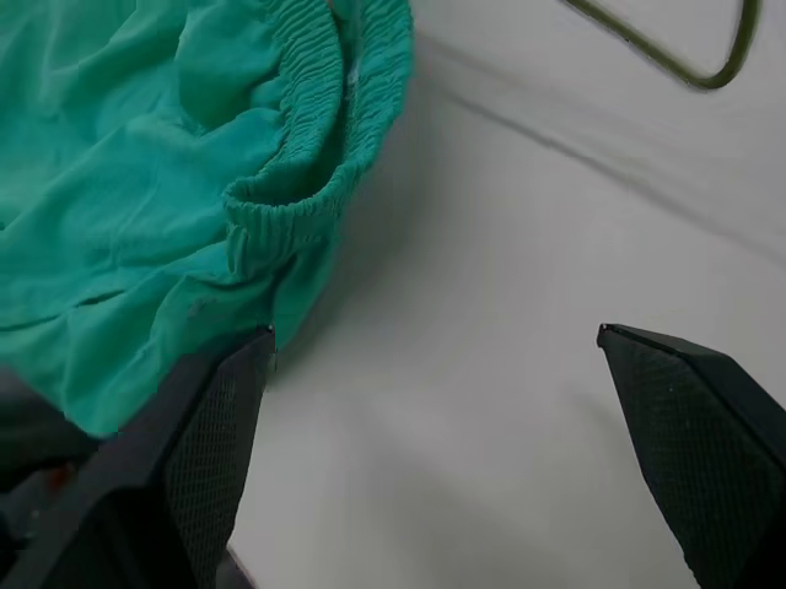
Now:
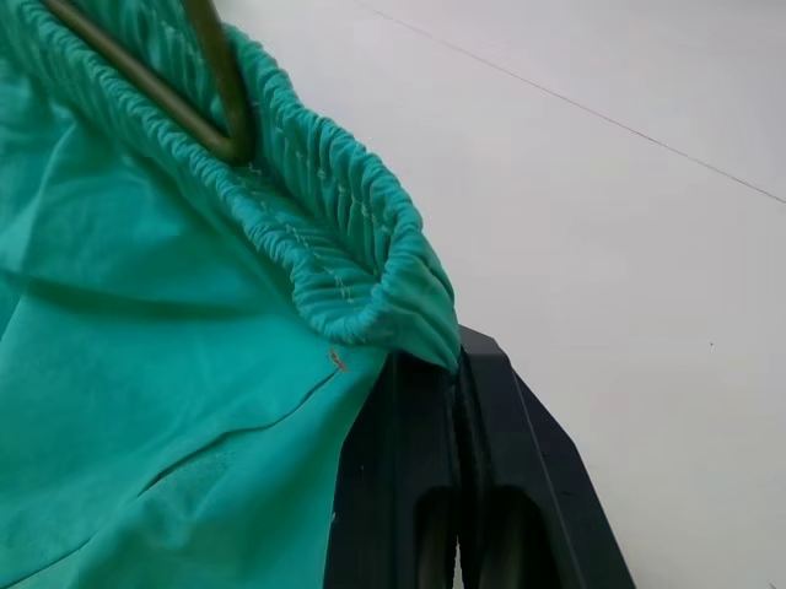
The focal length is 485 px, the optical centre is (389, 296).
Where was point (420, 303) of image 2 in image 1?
moved
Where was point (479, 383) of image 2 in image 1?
on the gripper
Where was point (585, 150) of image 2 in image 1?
out of view
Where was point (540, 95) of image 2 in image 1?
out of view
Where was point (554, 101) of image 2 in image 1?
out of view
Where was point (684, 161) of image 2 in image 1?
out of view
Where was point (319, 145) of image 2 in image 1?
moved
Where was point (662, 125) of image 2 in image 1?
out of view
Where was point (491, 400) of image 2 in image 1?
on the gripper
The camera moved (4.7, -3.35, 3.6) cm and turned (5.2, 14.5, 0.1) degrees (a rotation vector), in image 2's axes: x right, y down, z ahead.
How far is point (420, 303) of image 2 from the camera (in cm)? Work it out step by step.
Match in image 1: it moved, so can't triangulate
Depth: about 6.9 cm
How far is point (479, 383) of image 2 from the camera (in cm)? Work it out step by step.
Match in image 1: it moves with the camera, so can't triangulate
Depth: about 6.8 cm
